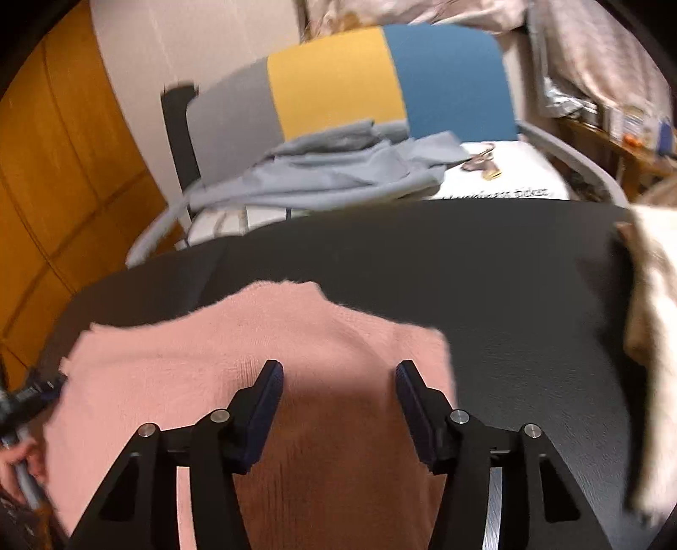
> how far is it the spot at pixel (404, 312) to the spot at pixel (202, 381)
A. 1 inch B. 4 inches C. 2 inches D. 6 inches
D. 6 inches
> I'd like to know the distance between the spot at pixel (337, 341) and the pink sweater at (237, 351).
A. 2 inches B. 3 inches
B. 3 inches
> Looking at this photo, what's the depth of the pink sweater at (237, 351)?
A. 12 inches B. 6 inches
B. 6 inches
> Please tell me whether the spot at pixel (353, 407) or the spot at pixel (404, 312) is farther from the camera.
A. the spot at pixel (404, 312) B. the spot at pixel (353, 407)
A. the spot at pixel (404, 312)
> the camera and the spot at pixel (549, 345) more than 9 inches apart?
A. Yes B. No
B. No
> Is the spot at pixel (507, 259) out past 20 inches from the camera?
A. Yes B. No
B. No
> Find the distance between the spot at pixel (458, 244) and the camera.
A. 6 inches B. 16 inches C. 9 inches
C. 9 inches
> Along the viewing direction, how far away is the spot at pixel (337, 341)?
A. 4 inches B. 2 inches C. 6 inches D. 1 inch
C. 6 inches
